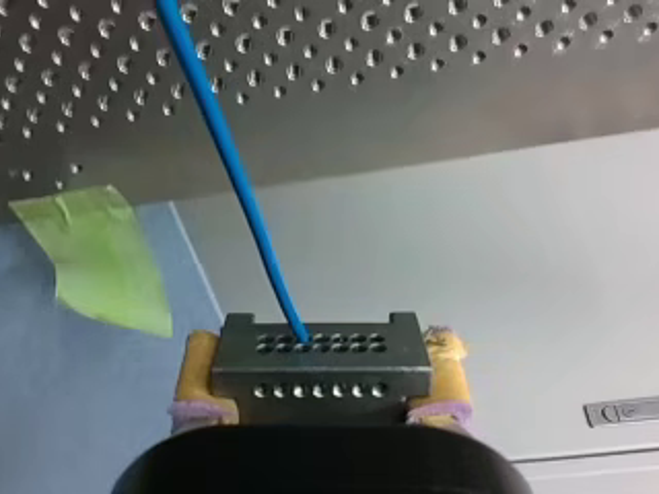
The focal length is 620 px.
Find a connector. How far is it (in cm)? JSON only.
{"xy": [320, 365], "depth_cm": 11.4}
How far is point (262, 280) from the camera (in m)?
0.480
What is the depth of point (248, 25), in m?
0.290
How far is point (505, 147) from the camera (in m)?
0.354
